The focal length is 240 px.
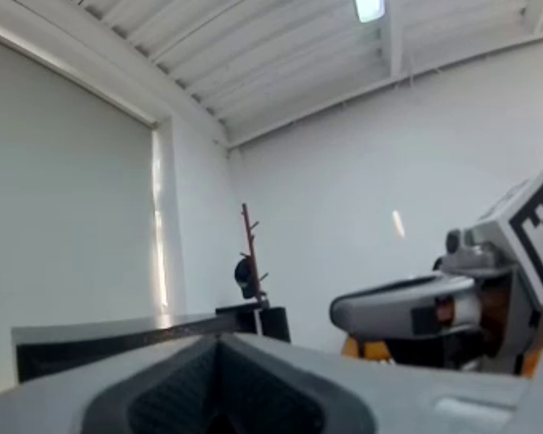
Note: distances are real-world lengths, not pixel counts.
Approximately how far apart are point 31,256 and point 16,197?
0.30 metres

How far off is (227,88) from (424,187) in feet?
6.56

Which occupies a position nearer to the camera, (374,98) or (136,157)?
(136,157)

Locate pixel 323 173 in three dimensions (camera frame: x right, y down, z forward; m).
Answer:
(0.515, -0.428, 2.398)

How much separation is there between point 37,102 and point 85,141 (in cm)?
37.6

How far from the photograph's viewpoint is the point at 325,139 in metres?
2.46

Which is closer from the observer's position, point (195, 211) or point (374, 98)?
point (195, 211)

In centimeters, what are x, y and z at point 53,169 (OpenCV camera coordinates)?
(-113.4, -26.2, 92.5)

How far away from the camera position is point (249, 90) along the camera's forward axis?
2186 mm

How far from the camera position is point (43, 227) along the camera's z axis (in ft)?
2.69

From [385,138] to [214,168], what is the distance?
1.70m

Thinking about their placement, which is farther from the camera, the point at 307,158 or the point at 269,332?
the point at 307,158

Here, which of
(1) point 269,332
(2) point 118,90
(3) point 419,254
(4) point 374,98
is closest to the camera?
(1) point 269,332

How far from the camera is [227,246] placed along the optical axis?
2.08m

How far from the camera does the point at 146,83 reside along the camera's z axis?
1.54 m

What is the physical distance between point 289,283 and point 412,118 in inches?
78.73

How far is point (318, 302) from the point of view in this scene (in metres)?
2.15

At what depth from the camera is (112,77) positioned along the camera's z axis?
1.29 metres

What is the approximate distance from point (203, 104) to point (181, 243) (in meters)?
1.48

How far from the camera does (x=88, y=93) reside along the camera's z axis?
1242mm

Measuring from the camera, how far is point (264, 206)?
2501 mm

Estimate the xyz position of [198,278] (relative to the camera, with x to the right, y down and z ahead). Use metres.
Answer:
(-0.491, 0.433, 1.582)

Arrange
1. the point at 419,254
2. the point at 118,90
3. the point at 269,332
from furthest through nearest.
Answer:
the point at 419,254 → the point at 118,90 → the point at 269,332
